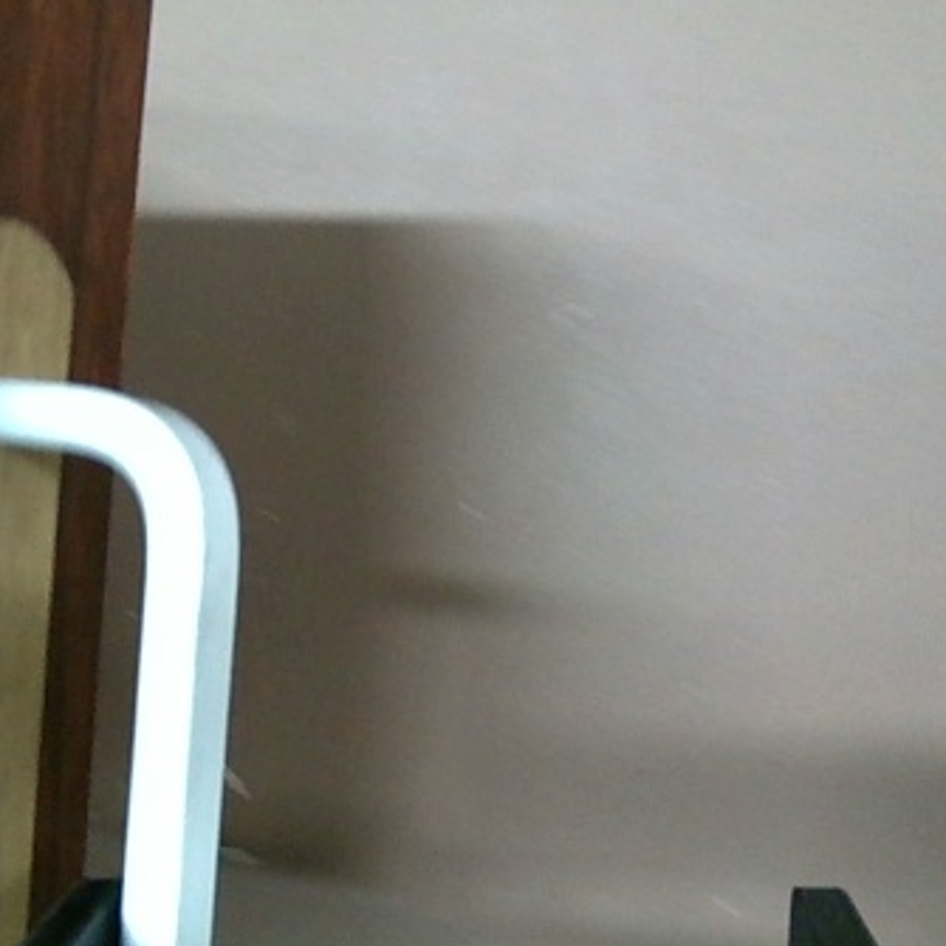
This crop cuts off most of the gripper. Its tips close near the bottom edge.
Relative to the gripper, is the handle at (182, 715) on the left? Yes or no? yes
